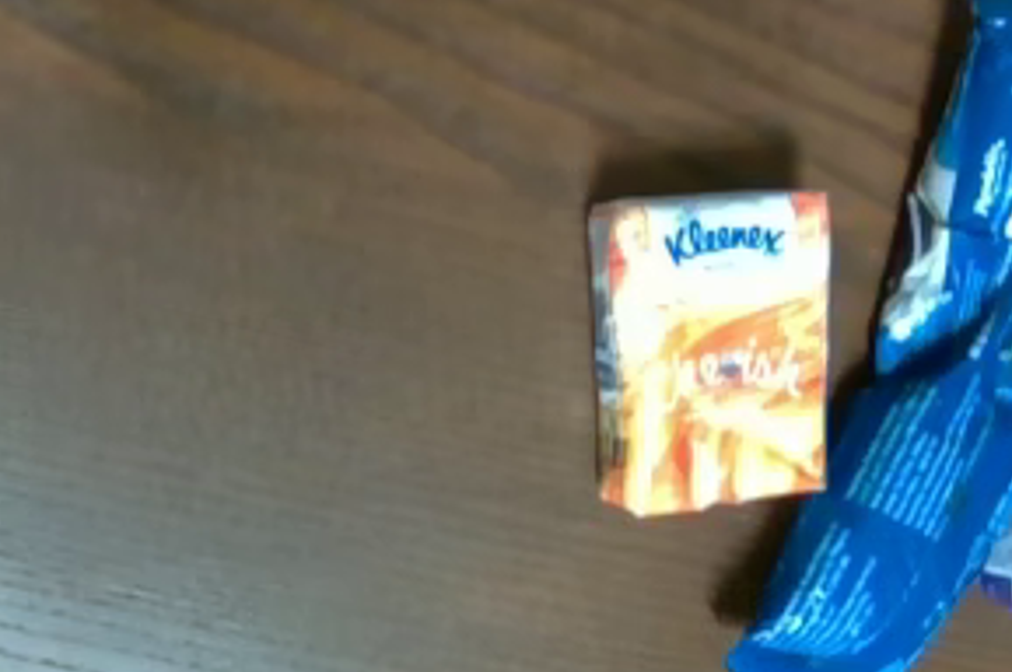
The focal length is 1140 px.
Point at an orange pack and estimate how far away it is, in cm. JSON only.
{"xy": [709, 264], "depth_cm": 25.9}
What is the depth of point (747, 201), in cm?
26.0
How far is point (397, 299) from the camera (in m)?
0.279
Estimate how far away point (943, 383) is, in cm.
28.1
